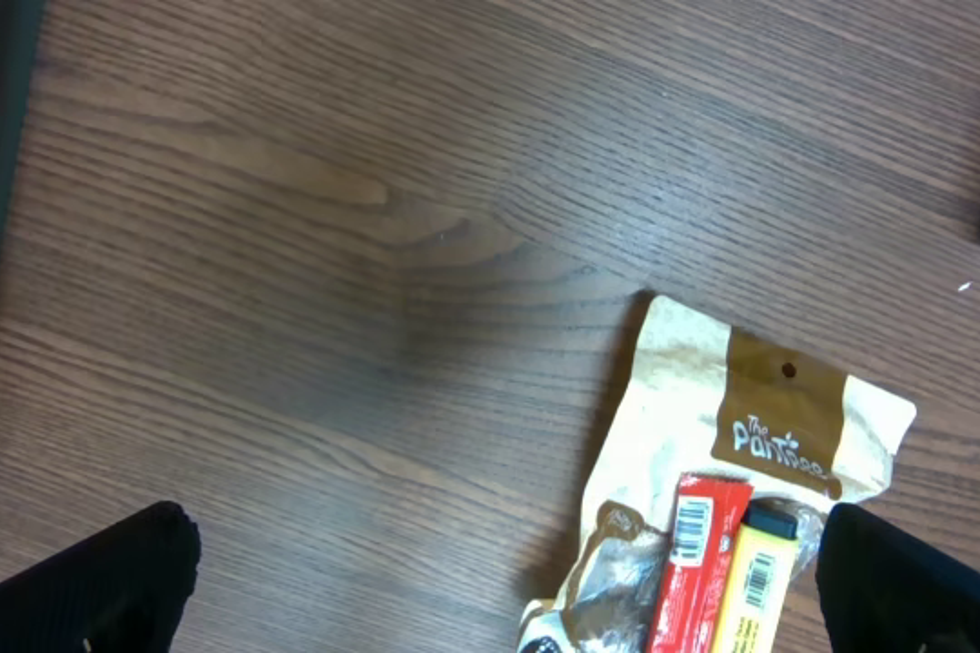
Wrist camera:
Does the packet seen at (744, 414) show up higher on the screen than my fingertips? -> yes
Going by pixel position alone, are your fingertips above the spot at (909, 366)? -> no
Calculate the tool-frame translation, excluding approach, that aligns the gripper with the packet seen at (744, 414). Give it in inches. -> right by 4.4 inches, down by 3.1 inches
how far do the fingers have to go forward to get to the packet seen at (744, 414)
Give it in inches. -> 5.9 inches
